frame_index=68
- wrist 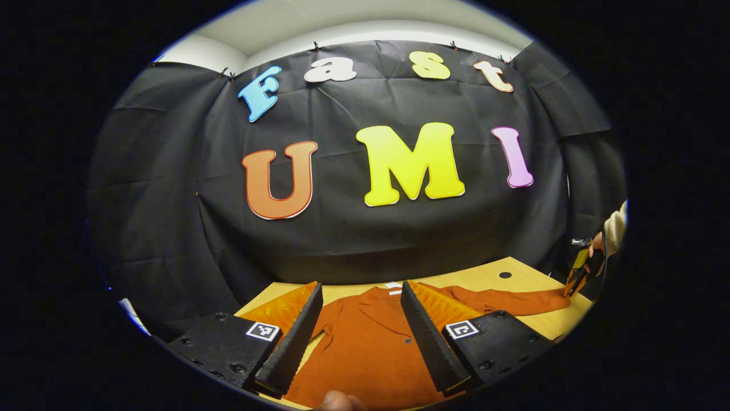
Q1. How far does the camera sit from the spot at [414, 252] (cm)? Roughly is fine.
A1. ~61 centimeters

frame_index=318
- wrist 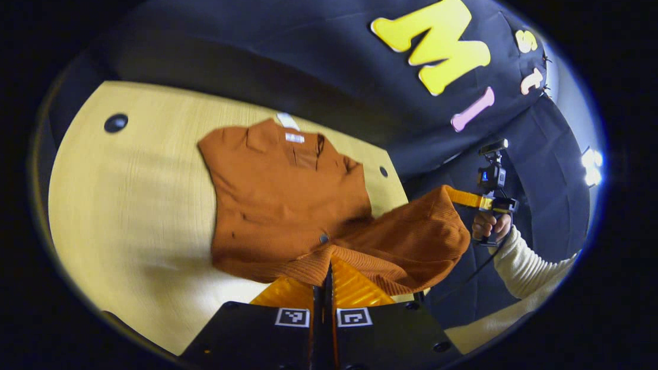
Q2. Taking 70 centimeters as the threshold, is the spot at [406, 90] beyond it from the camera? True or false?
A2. False

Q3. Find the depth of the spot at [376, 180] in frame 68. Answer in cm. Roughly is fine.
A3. ~58 centimeters

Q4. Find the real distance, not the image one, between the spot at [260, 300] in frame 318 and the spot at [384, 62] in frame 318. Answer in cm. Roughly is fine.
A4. ~44 centimeters

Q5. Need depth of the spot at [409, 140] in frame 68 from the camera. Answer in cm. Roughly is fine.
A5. ~57 centimeters

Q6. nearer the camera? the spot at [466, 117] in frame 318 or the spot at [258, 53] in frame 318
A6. The spot at [258, 53] in frame 318

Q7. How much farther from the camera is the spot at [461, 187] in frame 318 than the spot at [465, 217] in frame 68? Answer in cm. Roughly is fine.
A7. 39 centimeters

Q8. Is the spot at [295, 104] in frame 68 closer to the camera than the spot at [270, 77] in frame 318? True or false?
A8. False

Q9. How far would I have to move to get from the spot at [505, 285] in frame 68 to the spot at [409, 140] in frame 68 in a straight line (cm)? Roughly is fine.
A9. ~66 centimeters

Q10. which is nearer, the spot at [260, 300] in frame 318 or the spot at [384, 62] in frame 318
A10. The spot at [260, 300] in frame 318

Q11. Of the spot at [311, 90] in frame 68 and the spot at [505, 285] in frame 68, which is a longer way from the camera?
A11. The spot at [311, 90] in frame 68

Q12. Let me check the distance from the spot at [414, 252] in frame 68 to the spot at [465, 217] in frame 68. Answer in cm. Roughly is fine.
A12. ~23 centimeters

